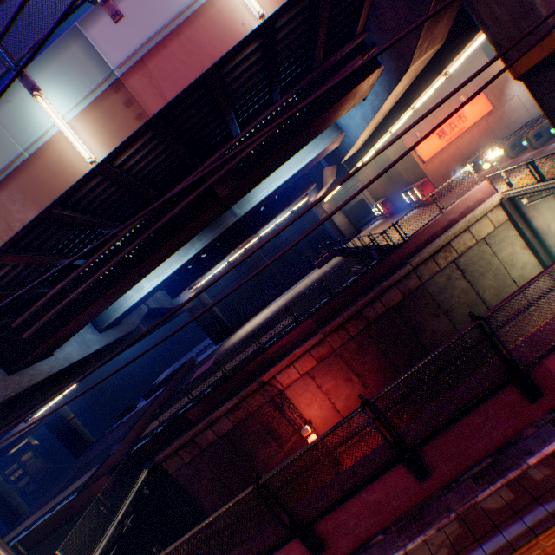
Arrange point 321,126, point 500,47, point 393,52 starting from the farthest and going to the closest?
point 321,126 → point 393,52 → point 500,47

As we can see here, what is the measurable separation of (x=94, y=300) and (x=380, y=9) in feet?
43.5

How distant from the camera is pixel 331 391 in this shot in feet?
51.9

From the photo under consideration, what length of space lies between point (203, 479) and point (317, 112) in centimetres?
1967

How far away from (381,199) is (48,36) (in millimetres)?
33156

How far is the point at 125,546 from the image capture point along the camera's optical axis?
16.7 metres

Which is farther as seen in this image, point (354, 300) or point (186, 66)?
point (354, 300)

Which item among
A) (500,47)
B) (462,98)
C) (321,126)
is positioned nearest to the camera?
(500,47)

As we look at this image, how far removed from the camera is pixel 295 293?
31.0m

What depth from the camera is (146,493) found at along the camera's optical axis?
1505 cm

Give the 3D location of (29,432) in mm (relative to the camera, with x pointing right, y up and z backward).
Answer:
(-31196, -19436, -34844)

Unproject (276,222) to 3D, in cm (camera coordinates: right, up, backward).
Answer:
(-15, 646, -3256)

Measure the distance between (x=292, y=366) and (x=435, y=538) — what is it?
1138cm

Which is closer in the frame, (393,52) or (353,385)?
(393,52)

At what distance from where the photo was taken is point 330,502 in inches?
188

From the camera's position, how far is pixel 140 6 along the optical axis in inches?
243

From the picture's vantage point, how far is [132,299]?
15781 mm

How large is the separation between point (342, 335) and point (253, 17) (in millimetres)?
13583

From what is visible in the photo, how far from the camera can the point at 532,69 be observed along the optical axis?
21.4 ft

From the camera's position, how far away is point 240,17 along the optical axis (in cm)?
623

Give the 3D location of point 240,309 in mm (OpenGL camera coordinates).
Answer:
(-6454, -5543, -48594)

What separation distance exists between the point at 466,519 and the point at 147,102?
395 inches

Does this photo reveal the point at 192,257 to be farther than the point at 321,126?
Yes
